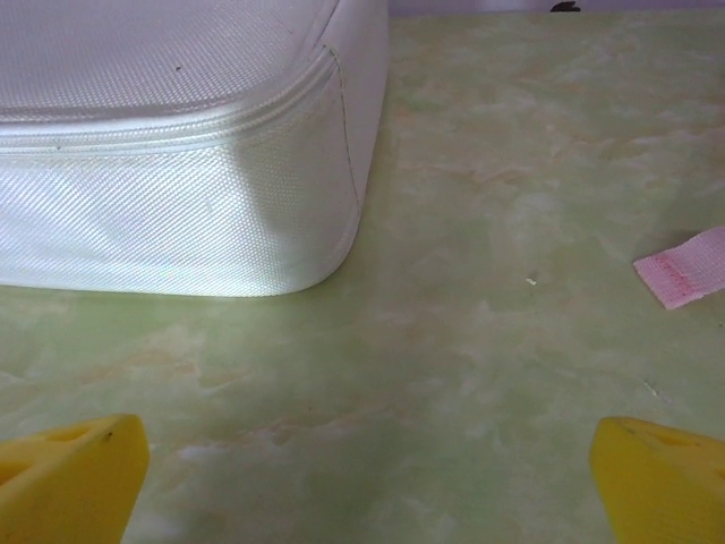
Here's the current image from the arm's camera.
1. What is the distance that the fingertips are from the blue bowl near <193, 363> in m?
Not in the image
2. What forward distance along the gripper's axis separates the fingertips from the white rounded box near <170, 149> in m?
Around 0.067 metres
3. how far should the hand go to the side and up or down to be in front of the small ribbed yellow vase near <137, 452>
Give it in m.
Can't see any small ribbed yellow vase
